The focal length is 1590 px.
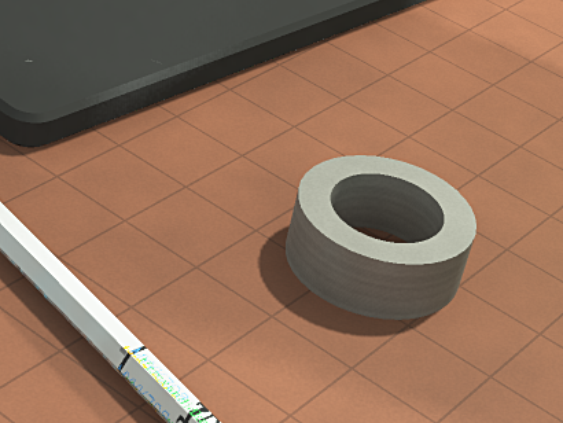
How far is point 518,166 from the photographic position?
0.503 meters

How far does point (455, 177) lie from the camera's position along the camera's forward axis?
491 millimetres

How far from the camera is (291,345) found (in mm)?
411

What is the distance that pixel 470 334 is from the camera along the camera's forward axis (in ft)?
1.408

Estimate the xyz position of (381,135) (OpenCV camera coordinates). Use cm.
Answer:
(3.1, -2.4, 50.3)

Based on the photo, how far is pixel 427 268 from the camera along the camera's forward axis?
0.420 meters

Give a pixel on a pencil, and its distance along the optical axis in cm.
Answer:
[118,346], 38.5 cm

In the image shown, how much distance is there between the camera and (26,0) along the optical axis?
506mm

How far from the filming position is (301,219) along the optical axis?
16.89 inches

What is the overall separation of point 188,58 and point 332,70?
58 mm

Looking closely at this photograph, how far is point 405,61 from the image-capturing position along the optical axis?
0.545 meters

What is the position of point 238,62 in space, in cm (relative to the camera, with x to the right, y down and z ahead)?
(-1.4, -4.8, 51.2)
